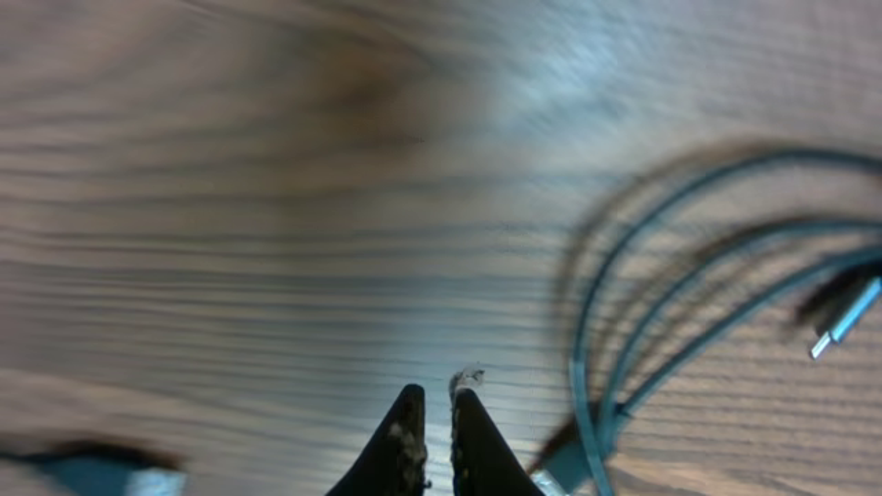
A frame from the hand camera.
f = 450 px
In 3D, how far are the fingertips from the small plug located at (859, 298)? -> The fingertips are 141 millimeters from the small plug located at (859, 298).
